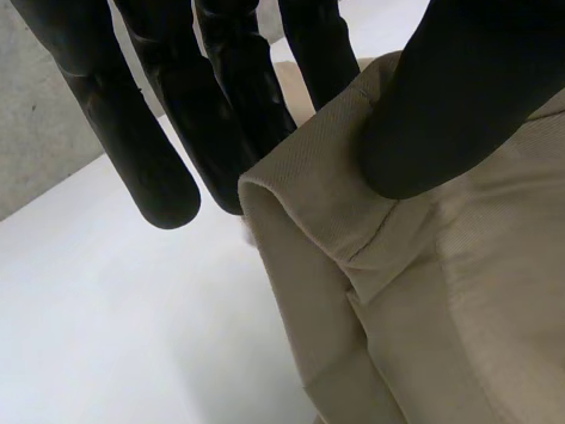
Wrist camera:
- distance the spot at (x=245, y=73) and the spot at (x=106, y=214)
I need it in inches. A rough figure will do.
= 15
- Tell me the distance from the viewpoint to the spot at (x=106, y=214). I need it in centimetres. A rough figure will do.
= 49
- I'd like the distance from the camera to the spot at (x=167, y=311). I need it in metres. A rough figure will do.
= 0.32
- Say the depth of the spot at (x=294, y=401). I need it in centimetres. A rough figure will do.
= 22
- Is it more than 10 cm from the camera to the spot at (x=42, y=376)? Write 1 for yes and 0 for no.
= 1
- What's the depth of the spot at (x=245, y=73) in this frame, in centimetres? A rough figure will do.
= 14
